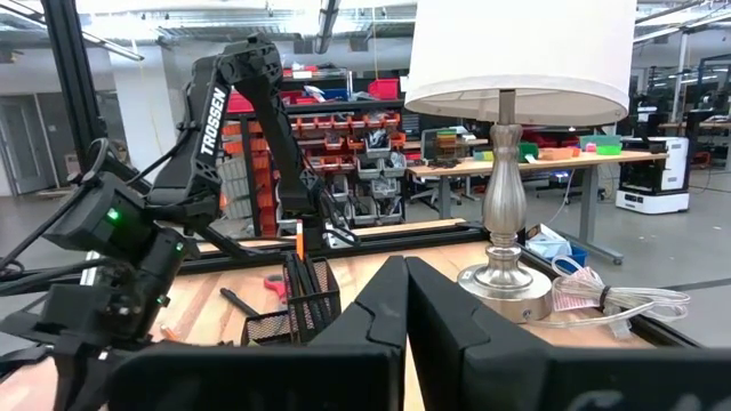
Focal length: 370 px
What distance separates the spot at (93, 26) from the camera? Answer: roughly 4.436 m
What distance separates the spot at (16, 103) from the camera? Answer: roughly 4.525 m
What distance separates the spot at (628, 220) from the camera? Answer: roughly 3.534 m
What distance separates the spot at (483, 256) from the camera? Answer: roughly 0.691 m
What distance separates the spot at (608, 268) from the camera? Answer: roughly 2.558 m
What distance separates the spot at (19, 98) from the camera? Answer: roughly 4.535 m
